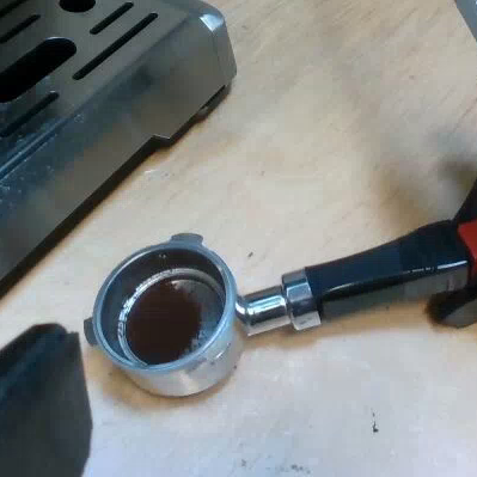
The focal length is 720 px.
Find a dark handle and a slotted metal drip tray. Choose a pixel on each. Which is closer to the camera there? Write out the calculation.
Dark handle: at (426, 262), depth ≈ 31.1 cm
Slotted metal drip tray: at (67, 61), depth ≈ 36.1 cm
Compare the depths: 31.1 < 36.1
Closer to the camera: dark handle
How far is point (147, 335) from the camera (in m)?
0.306
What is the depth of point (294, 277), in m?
0.319
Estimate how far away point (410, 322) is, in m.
0.349
